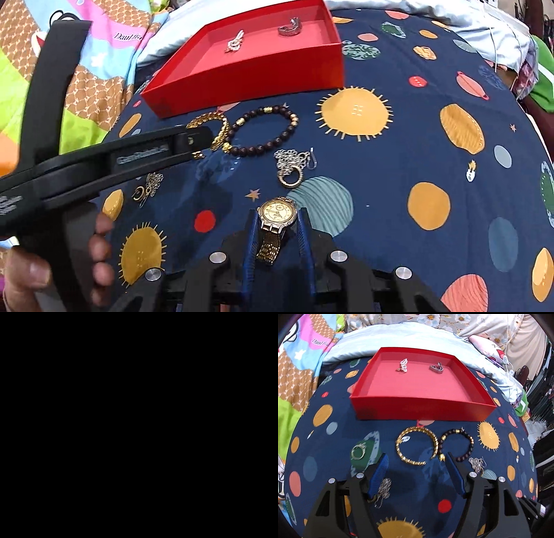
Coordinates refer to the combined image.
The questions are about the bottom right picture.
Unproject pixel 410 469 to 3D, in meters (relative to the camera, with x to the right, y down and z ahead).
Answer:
(-0.007, 0.057, 0.131)

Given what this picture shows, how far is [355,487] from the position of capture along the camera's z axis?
0.184ft

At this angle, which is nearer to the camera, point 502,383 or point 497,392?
point 497,392

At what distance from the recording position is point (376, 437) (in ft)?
0.477

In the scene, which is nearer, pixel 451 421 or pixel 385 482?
pixel 385 482

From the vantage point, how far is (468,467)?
141 millimetres

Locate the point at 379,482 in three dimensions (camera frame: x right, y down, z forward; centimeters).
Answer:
(-3.3, 5.0, 8.0)

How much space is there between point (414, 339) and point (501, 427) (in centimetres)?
49.6

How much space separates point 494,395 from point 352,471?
434mm

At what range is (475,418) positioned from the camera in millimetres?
179

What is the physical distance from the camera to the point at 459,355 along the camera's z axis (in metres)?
0.357

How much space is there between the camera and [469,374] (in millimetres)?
225

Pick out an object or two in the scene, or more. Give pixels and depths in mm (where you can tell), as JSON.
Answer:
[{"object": "red tray", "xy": [421, 410], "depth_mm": 151}, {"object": "small silver chain earring", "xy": [384, 489]}, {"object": "dark beaded bracelet", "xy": [457, 445]}, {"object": "silver flower-link earring", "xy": [477, 464], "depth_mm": 146}, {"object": "gold bangle", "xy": [416, 445]}, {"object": "silver ring", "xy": [358, 451]}]

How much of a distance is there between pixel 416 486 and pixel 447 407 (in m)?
0.118

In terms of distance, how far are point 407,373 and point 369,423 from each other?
0.166 metres

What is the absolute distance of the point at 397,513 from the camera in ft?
0.312

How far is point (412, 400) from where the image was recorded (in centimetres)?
13.1

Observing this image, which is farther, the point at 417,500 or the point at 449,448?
the point at 449,448
